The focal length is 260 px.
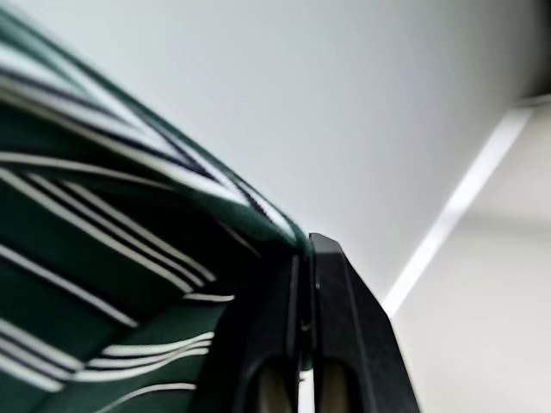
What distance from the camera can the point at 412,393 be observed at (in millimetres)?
53

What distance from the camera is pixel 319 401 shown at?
5.5 cm

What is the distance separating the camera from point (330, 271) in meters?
0.070

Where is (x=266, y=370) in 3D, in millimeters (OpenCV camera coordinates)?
(-3, 33, 58)

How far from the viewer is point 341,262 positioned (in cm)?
7.5

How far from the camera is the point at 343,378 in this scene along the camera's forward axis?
0.181ft

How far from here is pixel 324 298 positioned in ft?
0.213

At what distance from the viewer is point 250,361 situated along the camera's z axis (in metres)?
0.058

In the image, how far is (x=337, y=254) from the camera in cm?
7.8

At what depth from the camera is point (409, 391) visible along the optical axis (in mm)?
53
